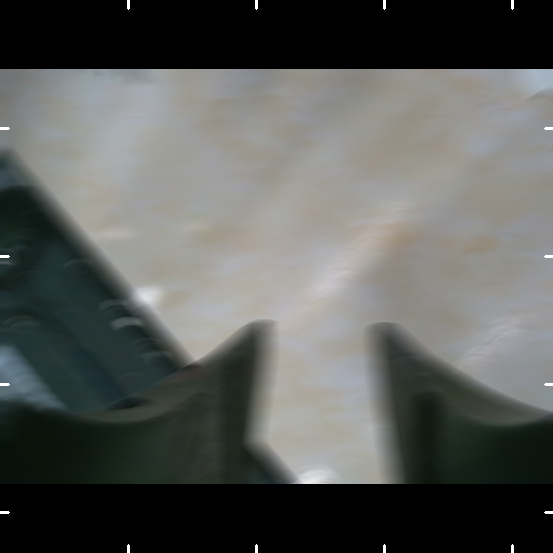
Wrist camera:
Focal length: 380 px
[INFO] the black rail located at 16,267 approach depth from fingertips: 11.9 centimeters.
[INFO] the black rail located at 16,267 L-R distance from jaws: Left by 24.9 centimeters.
